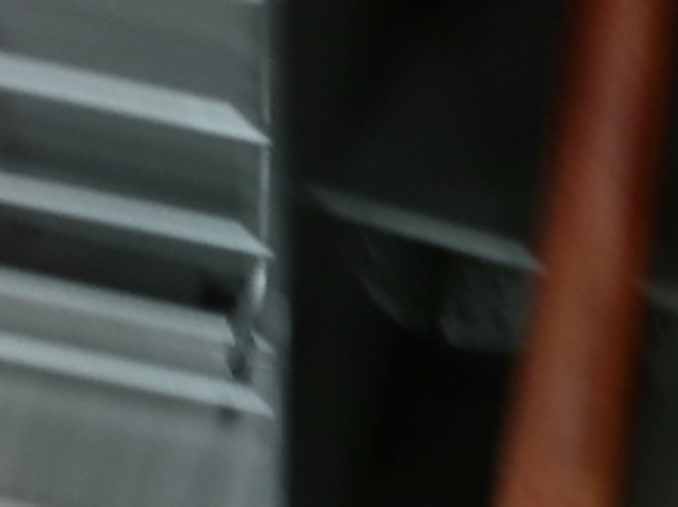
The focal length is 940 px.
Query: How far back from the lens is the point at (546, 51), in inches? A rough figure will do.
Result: around 5 in
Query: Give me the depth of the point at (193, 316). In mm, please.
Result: around 232 mm
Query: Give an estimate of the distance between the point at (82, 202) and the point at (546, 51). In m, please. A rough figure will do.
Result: around 0.15 m
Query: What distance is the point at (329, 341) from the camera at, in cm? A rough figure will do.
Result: around 12 cm
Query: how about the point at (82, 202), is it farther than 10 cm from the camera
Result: yes
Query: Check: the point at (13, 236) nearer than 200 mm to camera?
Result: no
